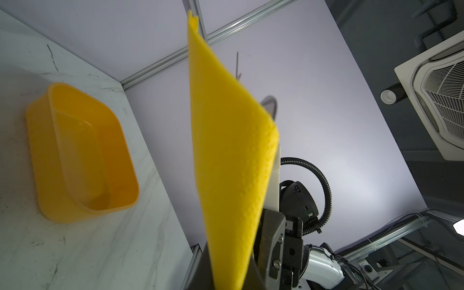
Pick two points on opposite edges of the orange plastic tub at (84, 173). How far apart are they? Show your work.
True size ≈ 23.6 cm
Edges: (60, 82), (94, 216)
Size in pixels = √((94 − 60)² + (216 − 82)²) = 138 px
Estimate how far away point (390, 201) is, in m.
0.68
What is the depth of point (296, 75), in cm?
71.3
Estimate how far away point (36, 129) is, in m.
0.27
